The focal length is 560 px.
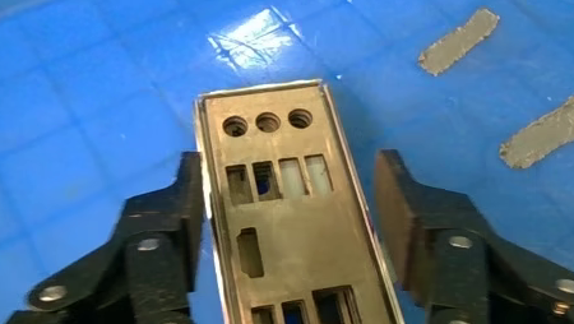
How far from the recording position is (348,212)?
0.549 feet

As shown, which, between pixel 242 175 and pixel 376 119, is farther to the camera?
pixel 376 119

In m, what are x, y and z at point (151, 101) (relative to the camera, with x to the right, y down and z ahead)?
(-0.050, -0.022, 0.199)

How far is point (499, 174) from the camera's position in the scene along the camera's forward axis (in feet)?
0.645

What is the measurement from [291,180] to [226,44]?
0.072 m

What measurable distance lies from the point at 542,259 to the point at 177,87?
13.5 cm

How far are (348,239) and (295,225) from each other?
0.016m

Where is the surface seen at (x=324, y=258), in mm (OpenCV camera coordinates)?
(10, 27, 159)

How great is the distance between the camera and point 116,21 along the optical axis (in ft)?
0.714

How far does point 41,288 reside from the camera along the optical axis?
103 millimetres

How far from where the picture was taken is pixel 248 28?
22.2cm

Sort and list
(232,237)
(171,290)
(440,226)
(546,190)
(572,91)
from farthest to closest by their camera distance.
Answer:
(572,91) → (546,190) → (232,237) → (440,226) → (171,290)

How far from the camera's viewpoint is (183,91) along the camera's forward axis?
20.3cm

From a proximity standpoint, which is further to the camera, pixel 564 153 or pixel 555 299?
pixel 564 153

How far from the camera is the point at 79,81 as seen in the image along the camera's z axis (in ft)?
0.659

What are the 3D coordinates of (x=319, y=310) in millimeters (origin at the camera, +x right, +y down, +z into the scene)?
(9, 41, 154)

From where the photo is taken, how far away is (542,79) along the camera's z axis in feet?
0.725

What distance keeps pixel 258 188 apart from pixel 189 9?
0.092 meters

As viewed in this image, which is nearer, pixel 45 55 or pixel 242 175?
pixel 242 175

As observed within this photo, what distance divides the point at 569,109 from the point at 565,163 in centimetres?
2.6

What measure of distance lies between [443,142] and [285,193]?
0.216 feet

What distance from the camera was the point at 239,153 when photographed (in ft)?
0.573

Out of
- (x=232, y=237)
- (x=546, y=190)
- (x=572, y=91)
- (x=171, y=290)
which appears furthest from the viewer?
(x=572, y=91)
